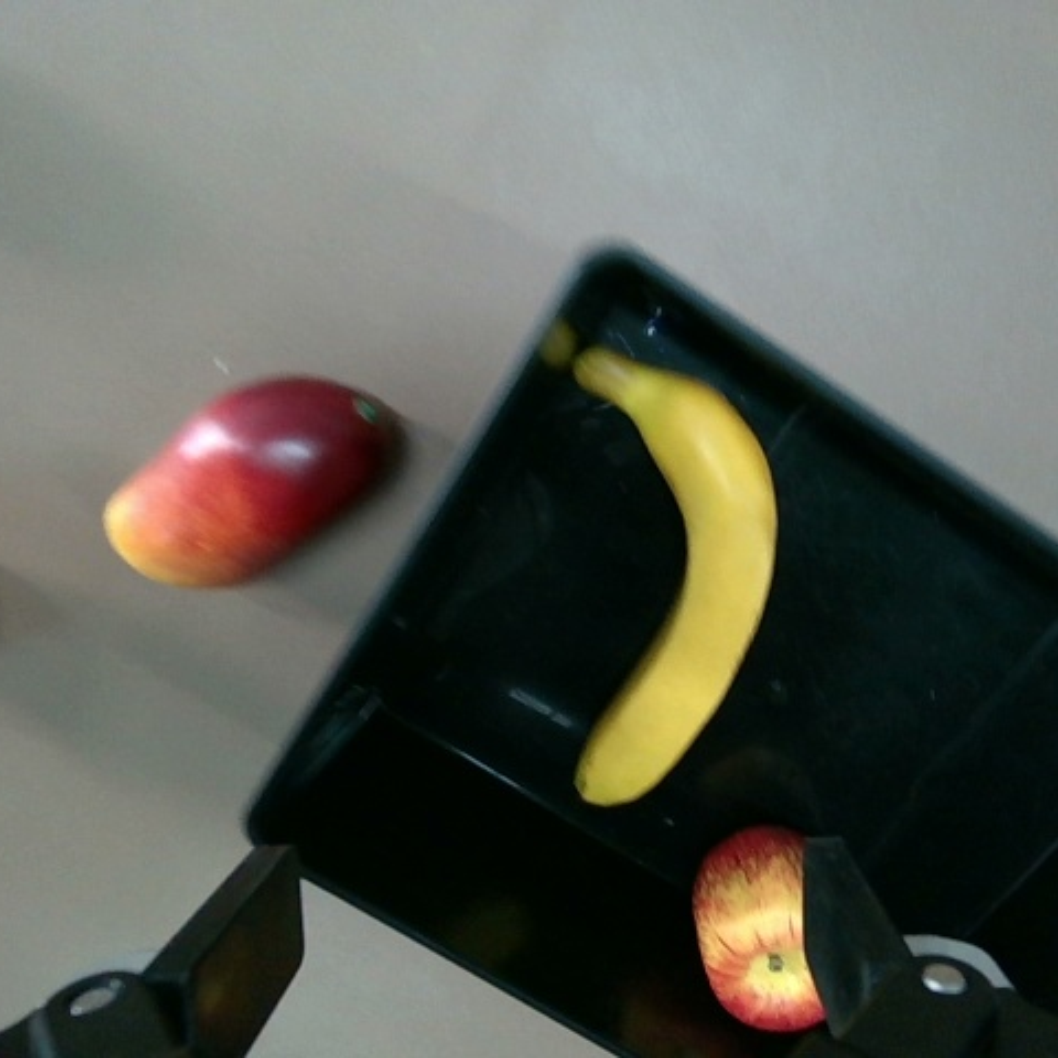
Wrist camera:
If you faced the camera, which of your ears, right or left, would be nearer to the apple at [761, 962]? Left
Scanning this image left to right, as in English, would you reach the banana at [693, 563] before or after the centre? After
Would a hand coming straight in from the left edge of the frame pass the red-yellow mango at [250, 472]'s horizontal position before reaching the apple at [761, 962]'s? Yes
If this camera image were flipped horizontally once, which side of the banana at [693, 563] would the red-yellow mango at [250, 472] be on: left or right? Right
